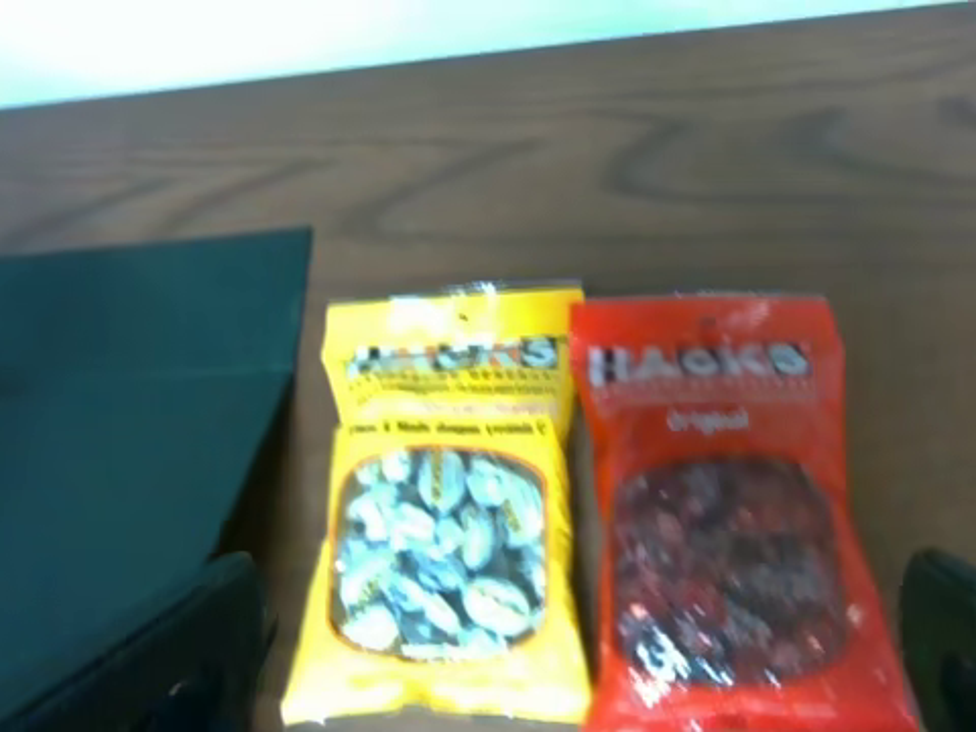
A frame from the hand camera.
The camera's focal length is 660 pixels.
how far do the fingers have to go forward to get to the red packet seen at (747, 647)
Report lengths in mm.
Approximately 91 millimetres.

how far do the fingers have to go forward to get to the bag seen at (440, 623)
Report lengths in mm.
Approximately 103 millimetres.

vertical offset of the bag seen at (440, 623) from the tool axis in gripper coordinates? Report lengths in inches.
It's 4.4 inches down in the gripper's frame.

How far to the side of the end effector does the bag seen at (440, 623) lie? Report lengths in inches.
It comes to 1.9 inches to the left.

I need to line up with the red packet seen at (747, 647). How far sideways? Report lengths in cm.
Best guess: 5.9 centimetres to the right.

